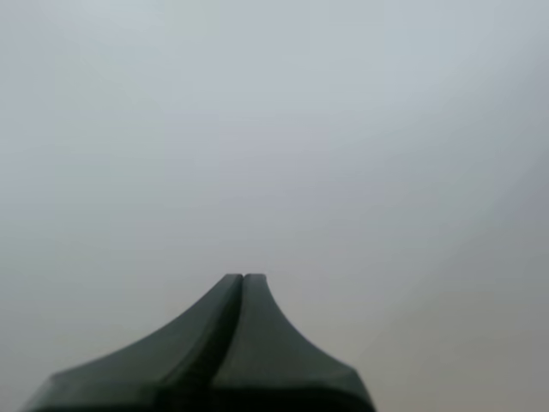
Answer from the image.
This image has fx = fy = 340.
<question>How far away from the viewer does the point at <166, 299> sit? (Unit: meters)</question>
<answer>0.466 m</answer>
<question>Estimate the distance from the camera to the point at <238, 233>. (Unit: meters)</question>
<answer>0.461 m</answer>
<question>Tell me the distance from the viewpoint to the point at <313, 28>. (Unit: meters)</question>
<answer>0.452 m</answer>
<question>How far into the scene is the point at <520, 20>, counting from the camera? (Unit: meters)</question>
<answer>0.452 m</answer>
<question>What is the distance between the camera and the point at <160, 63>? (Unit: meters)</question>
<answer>0.456 m</answer>
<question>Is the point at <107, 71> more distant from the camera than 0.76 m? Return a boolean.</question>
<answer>false</answer>
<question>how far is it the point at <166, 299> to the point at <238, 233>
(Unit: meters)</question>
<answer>0.138 m</answer>
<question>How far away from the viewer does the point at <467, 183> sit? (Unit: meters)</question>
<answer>0.455 m</answer>
